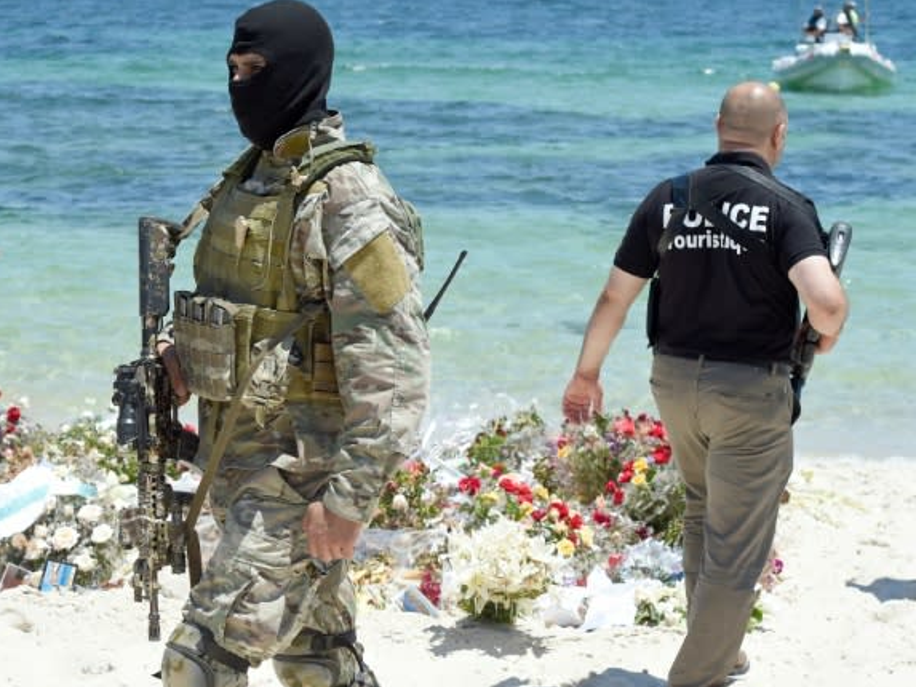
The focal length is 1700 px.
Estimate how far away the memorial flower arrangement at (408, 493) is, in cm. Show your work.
Endpoints: (380, 500), (446, 500)
Actual span ≈ 26.3 cm
Span in the image = 446 - 380 = 66 px
Depth = focal length × actual span / span in the image = 1700 × 26.3 / 66 = 677.4 cm
